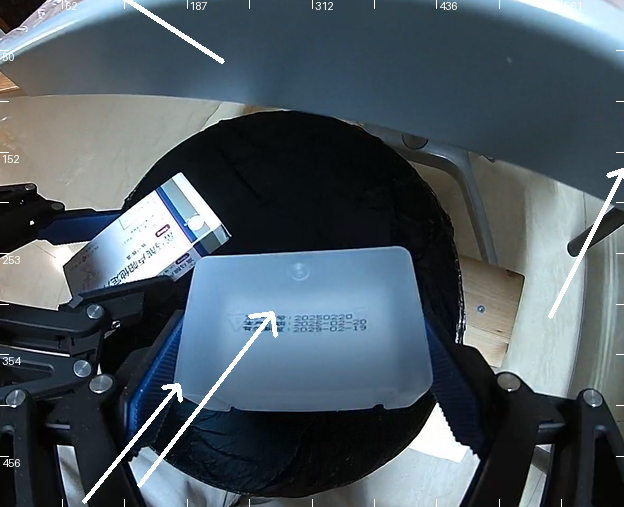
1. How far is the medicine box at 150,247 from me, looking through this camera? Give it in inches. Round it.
5 inches
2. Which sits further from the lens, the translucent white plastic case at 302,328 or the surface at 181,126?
the surface at 181,126
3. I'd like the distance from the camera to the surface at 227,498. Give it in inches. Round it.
9 inches
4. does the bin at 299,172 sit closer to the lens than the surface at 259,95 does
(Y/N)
N
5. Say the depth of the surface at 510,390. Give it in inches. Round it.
3 inches
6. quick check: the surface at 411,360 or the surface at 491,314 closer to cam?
the surface at 411,360
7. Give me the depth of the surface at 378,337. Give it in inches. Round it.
4 inches
